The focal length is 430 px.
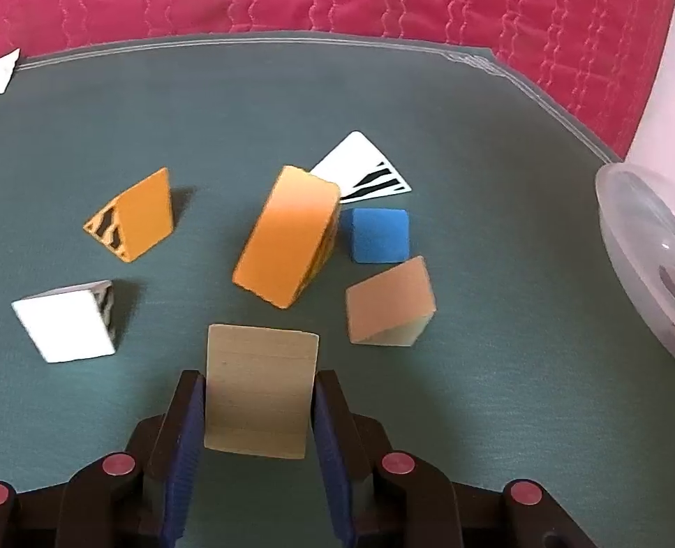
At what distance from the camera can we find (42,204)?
0.205m

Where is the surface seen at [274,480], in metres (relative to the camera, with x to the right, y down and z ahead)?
(-0.019, 0.071, 0.136)

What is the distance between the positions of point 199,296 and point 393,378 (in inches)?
3.58

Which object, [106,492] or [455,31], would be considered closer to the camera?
[106,492]

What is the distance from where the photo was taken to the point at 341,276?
207mm

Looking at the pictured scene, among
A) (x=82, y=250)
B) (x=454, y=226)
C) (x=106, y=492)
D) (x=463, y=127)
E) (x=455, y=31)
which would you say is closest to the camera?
(x=106, y=492)

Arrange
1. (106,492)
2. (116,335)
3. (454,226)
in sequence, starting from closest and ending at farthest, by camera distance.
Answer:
(106,492)
(116,335)
(454,226)

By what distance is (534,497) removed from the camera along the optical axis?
6.8 centimetres

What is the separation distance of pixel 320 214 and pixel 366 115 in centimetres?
18.1

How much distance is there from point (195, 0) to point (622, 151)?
91.0cm

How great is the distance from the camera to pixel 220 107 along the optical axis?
1.010ft

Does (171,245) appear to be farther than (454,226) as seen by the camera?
No

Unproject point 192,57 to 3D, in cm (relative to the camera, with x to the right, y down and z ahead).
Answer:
(-13.8, -21.9, 37.6)

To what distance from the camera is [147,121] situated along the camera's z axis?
0.281 metres

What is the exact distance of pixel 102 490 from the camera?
0.064 meters

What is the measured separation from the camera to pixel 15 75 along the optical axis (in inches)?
12.76

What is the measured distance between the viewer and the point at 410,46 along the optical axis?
50.2cm

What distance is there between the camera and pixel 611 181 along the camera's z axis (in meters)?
0.275

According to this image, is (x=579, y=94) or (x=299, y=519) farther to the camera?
(x=579, y=94)

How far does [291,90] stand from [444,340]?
0.258 metres

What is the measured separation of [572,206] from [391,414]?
0.239m

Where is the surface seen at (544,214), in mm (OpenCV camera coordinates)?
(149, -41, 281)

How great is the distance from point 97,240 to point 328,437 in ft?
0.542
